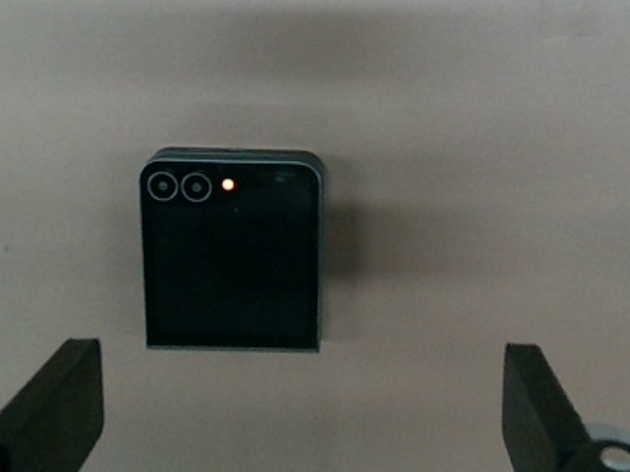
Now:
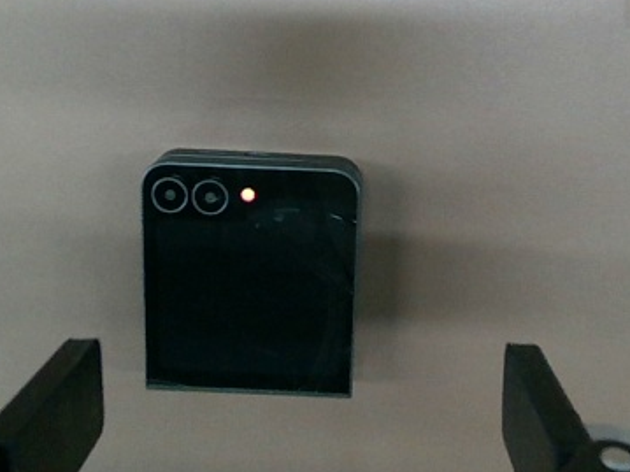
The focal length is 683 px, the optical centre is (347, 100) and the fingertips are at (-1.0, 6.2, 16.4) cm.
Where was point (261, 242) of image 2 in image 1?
[240, 223]
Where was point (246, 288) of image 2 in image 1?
[229, 263]
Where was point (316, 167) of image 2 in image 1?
[285, 160]
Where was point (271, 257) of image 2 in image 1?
[248, 236]
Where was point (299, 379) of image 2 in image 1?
[275, 338]
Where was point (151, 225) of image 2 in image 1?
[148, 211]
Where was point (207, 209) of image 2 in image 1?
[194, 197]
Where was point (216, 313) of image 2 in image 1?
[204, 283]
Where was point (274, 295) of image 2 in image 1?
[252, 268]
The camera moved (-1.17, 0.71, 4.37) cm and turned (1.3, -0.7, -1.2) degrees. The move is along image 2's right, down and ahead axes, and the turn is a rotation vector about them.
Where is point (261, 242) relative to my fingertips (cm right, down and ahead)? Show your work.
Same point in image 1: (240, 223)
Lens distortion: small
Corrected for the turn = (240, 223) rotated by (-1.3, 0.7, 1.2) degrees = (245, 237)
Disparity in x = 245 - 261 = -16 px
Pixels from centre = 245 - 347 = -102 px
Depth = (focal length * move right - pixels from centre * move ahead) / disparity = (683 * (-1.17) - (-102) * 4.37) / (-16) = (-799.11 - (-445.74)) / (-16) = -353.37 / (-16) = 22.1 cm
Right of the camera = (x - centre x) * depth / focal length = (261 - 347) * 22.1 / 683 = -2.8 cm
Down from the camera = (y - centre y) * depth / focal length = (242 - 100) * 22.1 / 683 = 4.6 cm
From the fingertips = (right, down, depth) - fingertips = (-2.8, 4.6, 22.1) - (-1.0, 6.2, 16.4) = (-1.8, -1.6, 5.7) cm
Between the fingers? no
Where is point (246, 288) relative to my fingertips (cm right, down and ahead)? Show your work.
Same point in image 1: (229, 263)
Lens distortion: small
Corrected for the turn = (229, 263) rotated by (-1.3, 0.7, 1.2) degrees = (233, 277)
Disparity in x = 233 - 246 = -13 px
Pixels from centre = 233 - 347 = -114 px
Depth = (focal length * move right - pixels from centre * move ahead) / disparity = (683 * (-1.17) - (-114) * 4.37) / (-13) = (-799.11 - (-498.18)) / (-13) = -300.93 / (-13) = 23.1 cm
Right of the camera = (x - centre x) * depth / focal length = (246 - 347) * 23.1 / 683 = -3.4 cm
Down from the camera = (y - centre y) * depth / focal length = (288 - 100) * 23.1 / 683 = 6.4 cm
From the fingertips = (right, down, depth) - fingertips = (-3.4, 6.4, 23.1) - (-1.0, 6.2, 16.4) = (-2.4, 0.2, 6.7) cm
Between the fingers? no
